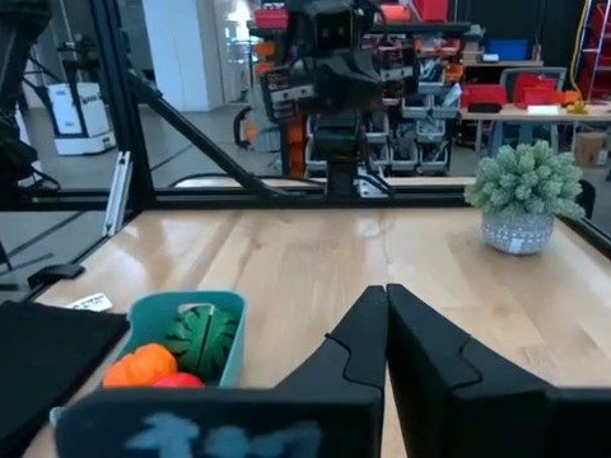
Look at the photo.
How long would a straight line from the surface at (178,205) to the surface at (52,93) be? 159.1 inches.
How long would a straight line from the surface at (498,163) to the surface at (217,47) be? 202.5 inches.
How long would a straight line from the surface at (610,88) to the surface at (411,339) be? 175.1 inches.
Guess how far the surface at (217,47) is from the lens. 198.5 inches.
